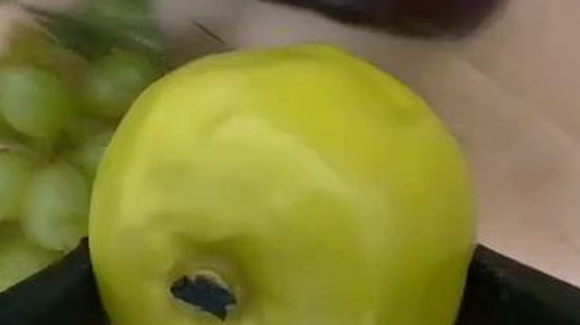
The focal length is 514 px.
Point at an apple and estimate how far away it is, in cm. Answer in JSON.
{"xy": [278, 225], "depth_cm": 7.4}
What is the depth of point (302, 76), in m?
0.08
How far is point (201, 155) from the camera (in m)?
0.08
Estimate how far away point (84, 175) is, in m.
0.13
